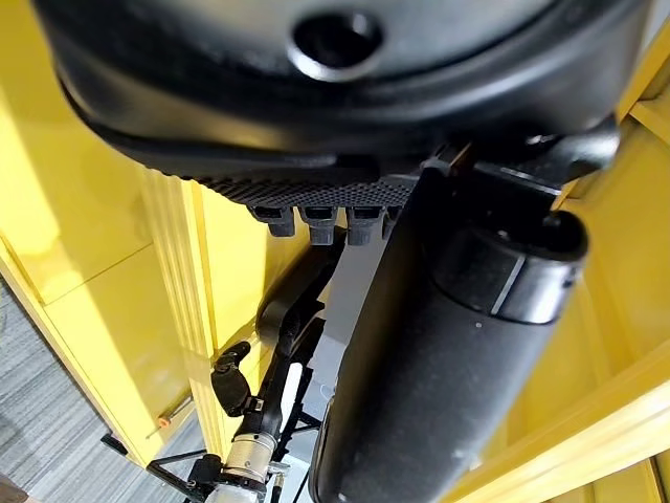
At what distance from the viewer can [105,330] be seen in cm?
68.7

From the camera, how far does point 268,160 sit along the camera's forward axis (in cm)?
6.3

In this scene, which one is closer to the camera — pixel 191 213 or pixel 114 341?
pixel 191 213

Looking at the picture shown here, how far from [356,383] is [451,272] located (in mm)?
38

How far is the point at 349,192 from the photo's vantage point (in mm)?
101

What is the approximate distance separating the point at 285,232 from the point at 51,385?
3.581 ft

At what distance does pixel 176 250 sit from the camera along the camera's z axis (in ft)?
1.054

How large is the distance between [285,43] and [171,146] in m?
0.032

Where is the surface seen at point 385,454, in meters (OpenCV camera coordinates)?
(0.009, 0.048, 0.080)

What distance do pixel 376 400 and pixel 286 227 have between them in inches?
3.77

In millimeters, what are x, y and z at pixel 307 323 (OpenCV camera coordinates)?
(-64, 91, 487)

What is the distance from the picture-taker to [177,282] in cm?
35.5

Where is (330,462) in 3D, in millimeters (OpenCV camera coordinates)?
(-5, 58, 92)

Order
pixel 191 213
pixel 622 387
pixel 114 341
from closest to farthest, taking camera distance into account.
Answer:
pixel 622 387, pixel 191 213, pixel 114 341

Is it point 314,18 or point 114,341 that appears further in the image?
point 114,341

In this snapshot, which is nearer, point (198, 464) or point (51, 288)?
point (198, 464)

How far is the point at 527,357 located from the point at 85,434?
56.15 inches

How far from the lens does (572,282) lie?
2.21 inches

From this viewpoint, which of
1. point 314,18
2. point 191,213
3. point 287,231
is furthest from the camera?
point 191,213

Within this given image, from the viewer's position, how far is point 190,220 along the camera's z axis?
28.7 centimetres

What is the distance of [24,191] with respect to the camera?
45.5 centimetres

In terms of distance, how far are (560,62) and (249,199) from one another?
3.38 inches

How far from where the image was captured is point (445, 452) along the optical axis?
7.6 cm
